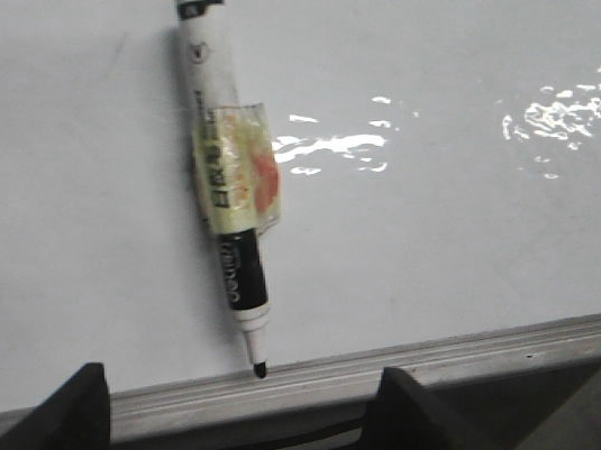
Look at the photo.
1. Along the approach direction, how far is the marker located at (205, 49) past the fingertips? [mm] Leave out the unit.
84
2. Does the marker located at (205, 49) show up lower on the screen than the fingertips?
no
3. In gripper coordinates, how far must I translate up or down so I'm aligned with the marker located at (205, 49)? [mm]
69 up
